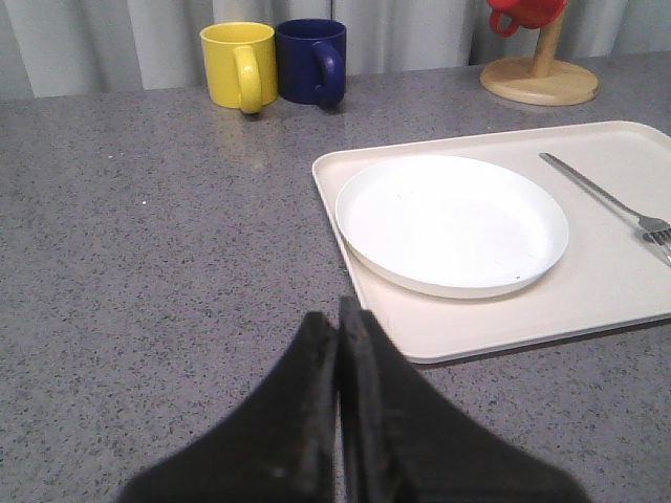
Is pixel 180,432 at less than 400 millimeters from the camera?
yep
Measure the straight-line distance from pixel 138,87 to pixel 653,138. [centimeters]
about 62.7 centimeters
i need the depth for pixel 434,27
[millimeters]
about 714 millimeters
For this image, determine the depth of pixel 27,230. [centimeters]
about 43.0 centimeters
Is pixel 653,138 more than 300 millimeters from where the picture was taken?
yep
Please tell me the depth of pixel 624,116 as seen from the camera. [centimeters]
about 61.3 centimeters
